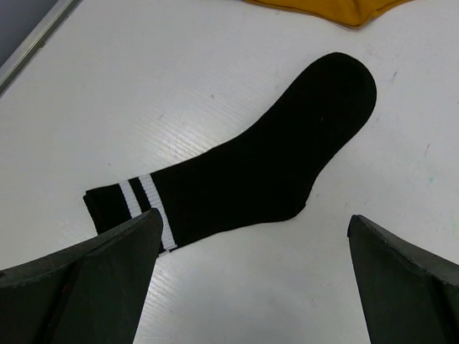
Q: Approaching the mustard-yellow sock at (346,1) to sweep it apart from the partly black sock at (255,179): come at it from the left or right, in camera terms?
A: Left.
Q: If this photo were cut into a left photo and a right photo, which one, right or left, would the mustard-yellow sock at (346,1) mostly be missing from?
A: Left.
